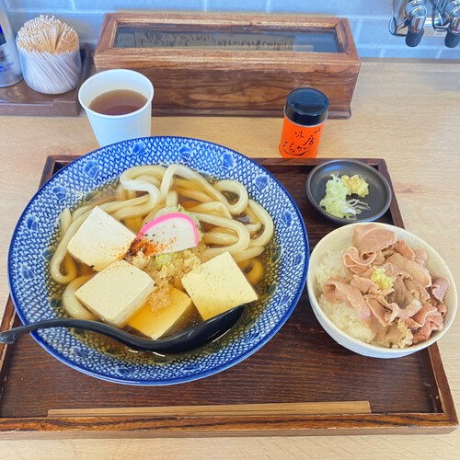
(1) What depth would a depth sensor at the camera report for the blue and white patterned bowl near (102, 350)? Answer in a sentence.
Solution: Seen from the camera, the blue and white patterned bowl near (102, 350) lies at a depth of 0.488 metres.
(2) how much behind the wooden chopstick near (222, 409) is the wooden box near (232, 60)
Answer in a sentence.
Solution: From the viewpoint, the wooden box near (232, 60) is farther than the wooden chopstick near (222, 409) by approximately 0.152 metres.
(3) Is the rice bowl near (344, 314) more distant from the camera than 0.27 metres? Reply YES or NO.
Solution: YES.
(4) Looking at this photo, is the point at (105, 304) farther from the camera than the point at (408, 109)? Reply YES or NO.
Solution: NO.
